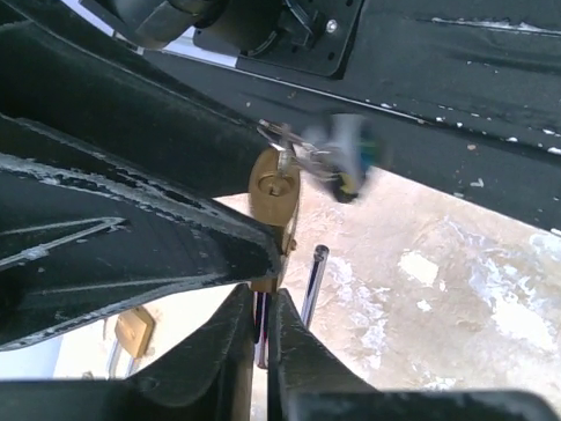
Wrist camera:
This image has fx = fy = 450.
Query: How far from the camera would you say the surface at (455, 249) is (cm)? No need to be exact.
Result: 28
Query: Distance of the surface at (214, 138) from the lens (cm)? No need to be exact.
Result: 12
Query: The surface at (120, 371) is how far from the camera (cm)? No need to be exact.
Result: 53
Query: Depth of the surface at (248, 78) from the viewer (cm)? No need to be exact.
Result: 43
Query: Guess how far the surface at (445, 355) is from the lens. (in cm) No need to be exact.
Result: 27
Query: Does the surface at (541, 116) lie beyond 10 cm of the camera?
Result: Yes.
